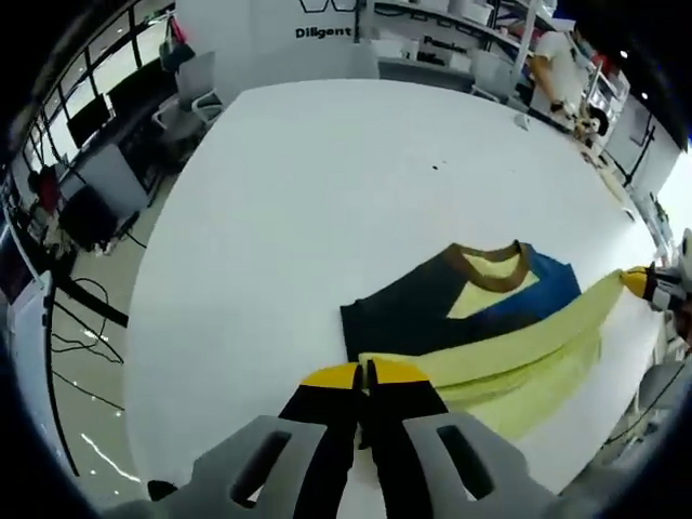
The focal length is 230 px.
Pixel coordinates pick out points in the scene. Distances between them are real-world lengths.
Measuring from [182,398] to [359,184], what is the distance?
1.183ft

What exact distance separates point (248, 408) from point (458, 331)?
22.3 centimetres

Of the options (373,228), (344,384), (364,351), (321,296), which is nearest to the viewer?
(344,384)

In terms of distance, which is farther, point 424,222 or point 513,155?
point 513,155

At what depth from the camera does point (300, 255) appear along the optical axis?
25.6 centimetres

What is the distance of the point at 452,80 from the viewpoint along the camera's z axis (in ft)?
4.71

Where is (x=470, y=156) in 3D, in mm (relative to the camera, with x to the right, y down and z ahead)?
(246, -212, 391)

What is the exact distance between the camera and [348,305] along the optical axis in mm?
228

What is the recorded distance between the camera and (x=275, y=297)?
0.752 feet

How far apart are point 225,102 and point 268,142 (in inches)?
59.17

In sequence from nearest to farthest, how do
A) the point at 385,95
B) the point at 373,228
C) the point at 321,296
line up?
1. the point at 321,296
2. the point at 373,228
3. the point at 385,95

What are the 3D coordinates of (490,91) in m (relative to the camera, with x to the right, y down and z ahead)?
(1.175, -1.416, 1.268)

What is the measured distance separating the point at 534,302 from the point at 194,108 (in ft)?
5.91

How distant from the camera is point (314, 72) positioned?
2.235ft

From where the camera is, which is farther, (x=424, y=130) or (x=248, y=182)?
(x=424, y=130)

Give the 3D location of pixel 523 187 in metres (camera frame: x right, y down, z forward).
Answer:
(0.356, -0.148, 0.356)

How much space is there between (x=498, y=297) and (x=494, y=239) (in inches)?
3.71

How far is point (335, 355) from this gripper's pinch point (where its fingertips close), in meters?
0.09

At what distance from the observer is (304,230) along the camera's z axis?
275mm

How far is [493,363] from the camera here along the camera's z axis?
0.15 m

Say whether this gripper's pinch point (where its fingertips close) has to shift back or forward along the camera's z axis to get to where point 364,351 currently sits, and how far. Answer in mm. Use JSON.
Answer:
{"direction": "forward", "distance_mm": 74}

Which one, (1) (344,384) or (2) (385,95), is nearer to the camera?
(1) (344,384)

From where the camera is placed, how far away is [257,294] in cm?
23.0

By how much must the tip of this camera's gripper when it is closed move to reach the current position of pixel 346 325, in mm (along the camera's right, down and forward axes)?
(-2, 12, 86)

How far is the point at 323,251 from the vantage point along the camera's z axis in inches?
10.26

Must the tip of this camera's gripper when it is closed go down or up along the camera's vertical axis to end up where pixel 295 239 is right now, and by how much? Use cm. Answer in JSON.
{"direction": "up", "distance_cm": 7.4}

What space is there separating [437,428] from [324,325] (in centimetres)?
17.4
